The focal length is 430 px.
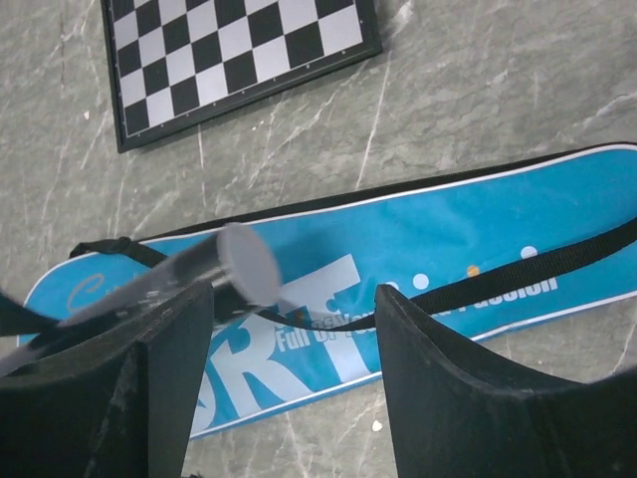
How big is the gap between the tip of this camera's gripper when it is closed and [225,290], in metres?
0.15

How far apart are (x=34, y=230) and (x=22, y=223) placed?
0.03m

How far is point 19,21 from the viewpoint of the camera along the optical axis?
0.61m

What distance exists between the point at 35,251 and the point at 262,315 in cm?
39.5

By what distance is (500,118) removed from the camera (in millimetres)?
346

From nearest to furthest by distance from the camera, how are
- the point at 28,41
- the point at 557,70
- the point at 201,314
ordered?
the point at 201,314 → the point at 557,70 → the point at 28,41

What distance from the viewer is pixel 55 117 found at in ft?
1.87

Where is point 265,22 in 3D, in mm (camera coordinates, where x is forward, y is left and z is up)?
(413, 52, 209)

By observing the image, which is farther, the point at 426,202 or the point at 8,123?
the point at 8,123

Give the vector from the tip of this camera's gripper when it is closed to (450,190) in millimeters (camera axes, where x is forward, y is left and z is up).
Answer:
(183, -110, 55)

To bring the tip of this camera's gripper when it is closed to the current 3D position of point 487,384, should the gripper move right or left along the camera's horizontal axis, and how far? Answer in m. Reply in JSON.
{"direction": "right", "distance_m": 0.034}

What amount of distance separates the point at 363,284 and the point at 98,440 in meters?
0.29

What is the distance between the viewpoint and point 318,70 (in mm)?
390

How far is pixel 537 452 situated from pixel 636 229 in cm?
28.6

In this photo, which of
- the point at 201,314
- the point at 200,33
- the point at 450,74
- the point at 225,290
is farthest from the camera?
the point at 200,33

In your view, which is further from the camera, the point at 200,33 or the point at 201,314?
the point at 200,33

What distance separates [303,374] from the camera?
1.245 ft

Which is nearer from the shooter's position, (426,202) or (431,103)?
(426,202)

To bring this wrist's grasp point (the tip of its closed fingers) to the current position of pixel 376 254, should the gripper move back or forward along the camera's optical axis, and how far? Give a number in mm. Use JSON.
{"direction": "forward", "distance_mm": 201}

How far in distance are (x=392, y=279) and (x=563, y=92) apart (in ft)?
0.63

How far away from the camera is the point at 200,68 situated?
0.44m

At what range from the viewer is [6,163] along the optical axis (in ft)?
2.01

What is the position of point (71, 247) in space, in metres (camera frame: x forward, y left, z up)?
(0.550, 0.322, -0.011)

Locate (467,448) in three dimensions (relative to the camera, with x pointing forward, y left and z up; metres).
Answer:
(0.063, -0.022, -0.030)

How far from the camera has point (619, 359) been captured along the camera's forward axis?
31.0cm

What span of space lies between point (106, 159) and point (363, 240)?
358 mm

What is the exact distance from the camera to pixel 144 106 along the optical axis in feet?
1.56
